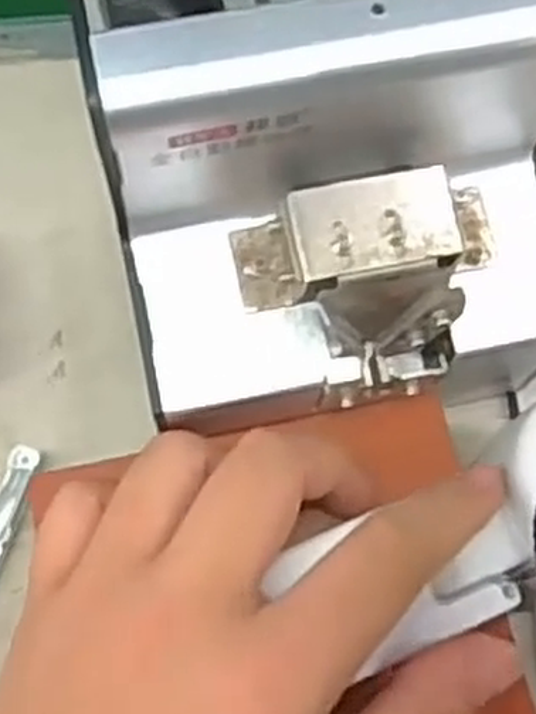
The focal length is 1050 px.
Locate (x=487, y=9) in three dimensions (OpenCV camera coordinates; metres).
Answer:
(0.053, -0.084, 0.249)

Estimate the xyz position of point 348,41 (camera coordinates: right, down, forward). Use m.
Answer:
(0.019, -0.075, 0.245)

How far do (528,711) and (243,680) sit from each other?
0.305 ft

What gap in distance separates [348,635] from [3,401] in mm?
164

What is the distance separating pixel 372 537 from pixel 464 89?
13.0 centimetres

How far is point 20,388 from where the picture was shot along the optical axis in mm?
366

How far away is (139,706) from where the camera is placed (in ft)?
0.808

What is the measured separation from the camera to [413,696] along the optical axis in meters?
0.266

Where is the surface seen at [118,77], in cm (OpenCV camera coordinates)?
(-3.5, -6.5, 23.9)

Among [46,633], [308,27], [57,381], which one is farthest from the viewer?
[57,381]

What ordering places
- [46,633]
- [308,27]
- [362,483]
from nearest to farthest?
[308,27]
[46,633]
[362,483]

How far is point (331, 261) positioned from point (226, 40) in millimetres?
64

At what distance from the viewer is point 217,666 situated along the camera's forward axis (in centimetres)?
24.6

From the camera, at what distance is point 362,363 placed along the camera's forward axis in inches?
11.62

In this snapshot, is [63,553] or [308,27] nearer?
[308,27]

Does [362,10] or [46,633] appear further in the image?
[46,633]

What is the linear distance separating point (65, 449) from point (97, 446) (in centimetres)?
1.1

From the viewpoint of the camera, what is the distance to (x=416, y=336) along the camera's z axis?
0.290 meters

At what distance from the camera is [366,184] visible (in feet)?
0.905

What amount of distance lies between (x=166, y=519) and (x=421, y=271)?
0.092m

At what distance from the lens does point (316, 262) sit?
273 millimetres

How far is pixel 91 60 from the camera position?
23.9 centimetres

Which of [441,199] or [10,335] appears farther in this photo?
[10,335]
